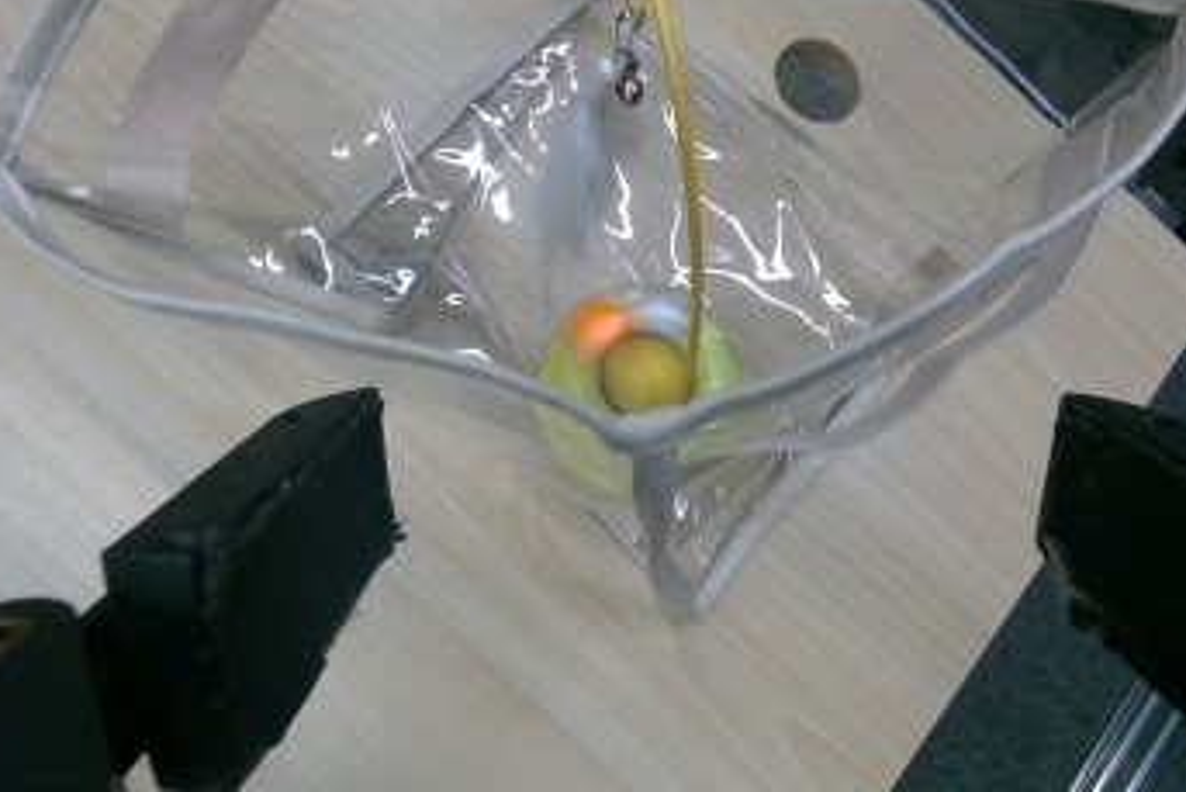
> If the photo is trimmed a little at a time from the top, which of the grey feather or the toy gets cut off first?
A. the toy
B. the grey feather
B. the grey feather
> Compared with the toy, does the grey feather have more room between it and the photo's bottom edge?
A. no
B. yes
B. yes
